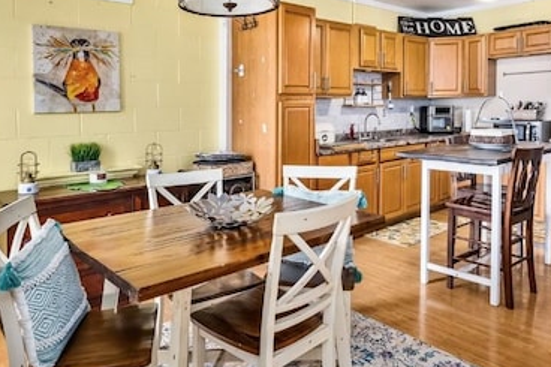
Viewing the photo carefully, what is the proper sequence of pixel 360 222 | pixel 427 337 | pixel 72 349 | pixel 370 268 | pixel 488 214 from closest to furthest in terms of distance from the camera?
1. pixel 72 349
2. pixel 360 222
3. pixel 427 337
4. pixel 488 214
5. pixel 370 268

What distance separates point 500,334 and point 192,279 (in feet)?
6.69

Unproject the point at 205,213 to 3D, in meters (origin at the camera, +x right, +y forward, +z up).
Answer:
(-0.29, 2.03, -0.12)

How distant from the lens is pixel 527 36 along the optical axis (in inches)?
212

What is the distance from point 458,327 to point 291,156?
193 cm

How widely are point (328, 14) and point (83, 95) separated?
9.48ft

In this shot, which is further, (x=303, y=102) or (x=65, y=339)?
(x=303, y=102)

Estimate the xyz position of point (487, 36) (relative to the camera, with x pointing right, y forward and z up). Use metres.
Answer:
(2.47, 5.71, 1.72)

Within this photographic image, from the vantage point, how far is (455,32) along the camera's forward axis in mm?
6060

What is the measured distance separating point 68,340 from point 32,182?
66.9 inches

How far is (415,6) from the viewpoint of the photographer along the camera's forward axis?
615 centimetres

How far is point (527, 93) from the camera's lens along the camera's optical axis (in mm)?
5705

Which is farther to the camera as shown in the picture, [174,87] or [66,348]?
[174,87]

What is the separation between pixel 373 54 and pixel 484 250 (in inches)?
95.7

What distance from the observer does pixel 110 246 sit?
6.08ft

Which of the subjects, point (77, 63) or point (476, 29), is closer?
point (77, 63)

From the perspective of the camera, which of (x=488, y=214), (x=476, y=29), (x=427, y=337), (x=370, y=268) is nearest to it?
(x=427, y=337)

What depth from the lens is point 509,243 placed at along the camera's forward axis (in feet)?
10.4

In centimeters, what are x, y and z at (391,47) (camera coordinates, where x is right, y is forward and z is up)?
(133, 559, 157)

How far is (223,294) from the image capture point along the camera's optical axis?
216 cm

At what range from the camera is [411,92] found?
594 centimetres

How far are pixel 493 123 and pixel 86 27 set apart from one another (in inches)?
182

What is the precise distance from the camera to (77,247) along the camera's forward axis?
1.84 metres
